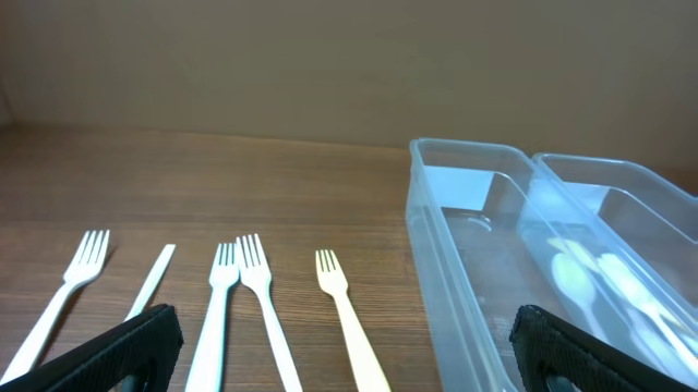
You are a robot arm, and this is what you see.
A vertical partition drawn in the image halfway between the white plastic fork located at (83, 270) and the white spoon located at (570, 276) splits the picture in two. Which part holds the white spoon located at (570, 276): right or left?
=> Right
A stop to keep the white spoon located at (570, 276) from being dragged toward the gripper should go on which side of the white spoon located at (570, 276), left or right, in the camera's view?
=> Left
